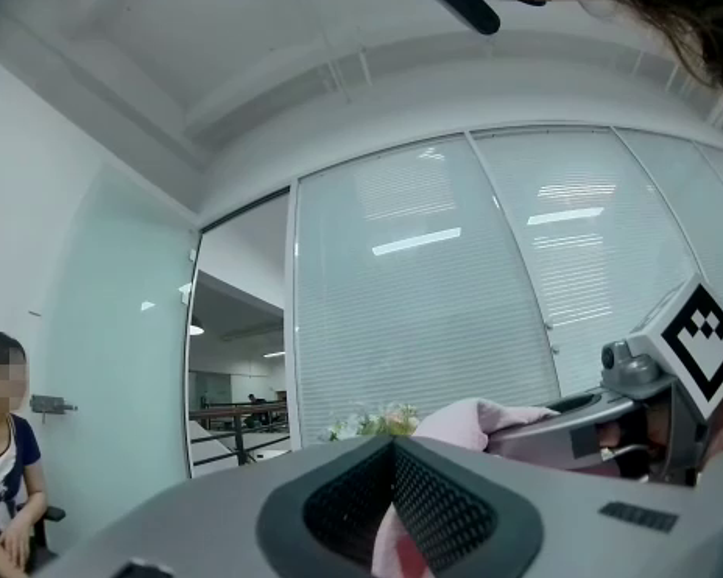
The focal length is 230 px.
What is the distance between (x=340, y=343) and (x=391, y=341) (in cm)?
23.7

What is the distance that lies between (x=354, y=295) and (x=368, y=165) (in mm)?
856

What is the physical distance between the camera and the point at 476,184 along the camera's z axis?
1.111 m

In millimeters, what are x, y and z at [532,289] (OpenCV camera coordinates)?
(698, -19, 825)

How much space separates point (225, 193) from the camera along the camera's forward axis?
184.4 centimetres

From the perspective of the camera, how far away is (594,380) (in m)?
0.597

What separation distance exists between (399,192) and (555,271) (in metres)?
0.869

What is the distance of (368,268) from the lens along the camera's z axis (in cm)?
112.6

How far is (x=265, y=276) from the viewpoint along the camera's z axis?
2.798 m

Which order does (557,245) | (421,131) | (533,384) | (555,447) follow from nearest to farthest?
(555,447) → (533,384) → (557,245) → (421,131)

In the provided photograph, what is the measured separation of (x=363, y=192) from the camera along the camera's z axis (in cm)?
132.9

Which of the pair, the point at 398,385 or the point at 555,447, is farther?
the point at 398,385

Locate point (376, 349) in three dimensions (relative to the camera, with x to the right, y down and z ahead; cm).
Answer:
(6.0, 25.7, 96.8)

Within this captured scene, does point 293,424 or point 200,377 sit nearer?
point 293,424

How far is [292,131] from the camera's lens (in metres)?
1.893

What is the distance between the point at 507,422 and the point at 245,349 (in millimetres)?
3926

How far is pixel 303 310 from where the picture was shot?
116.3cm

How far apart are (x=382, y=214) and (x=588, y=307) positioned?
3.484 ft

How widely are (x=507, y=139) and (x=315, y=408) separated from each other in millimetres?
1844

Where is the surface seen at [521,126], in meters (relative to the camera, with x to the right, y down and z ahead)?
(0.977, -1.093, 1.190)

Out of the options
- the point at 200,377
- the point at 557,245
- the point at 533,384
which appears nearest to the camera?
the point at 533,384

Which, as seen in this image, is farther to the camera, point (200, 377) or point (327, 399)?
point (200, 377)

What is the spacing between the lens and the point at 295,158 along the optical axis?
1685 millimetres
